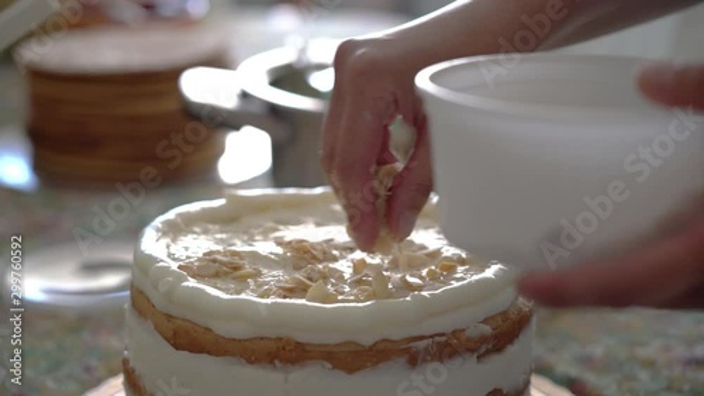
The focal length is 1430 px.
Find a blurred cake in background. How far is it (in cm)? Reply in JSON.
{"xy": [117, 100], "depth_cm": 153.4}
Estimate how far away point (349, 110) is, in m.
0.904
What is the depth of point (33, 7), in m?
1.154
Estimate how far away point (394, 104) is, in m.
0.911
